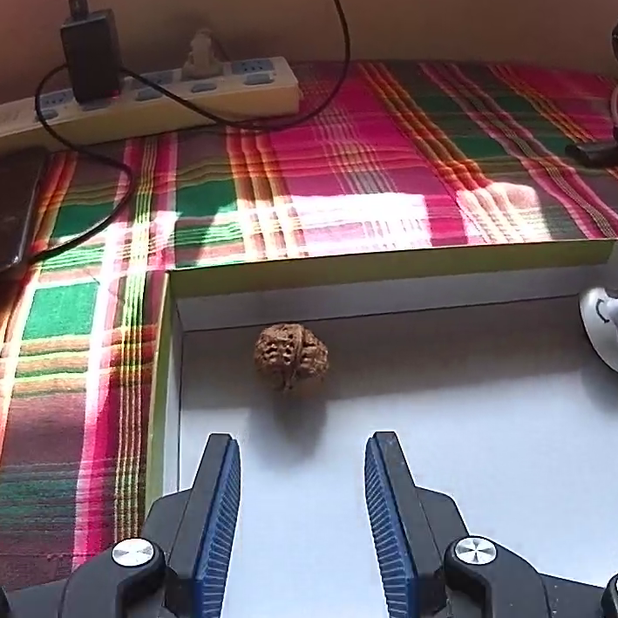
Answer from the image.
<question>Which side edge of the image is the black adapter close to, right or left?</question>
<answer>left</answer>
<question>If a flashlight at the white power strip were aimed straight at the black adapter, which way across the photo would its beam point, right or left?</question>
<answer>left</answer>
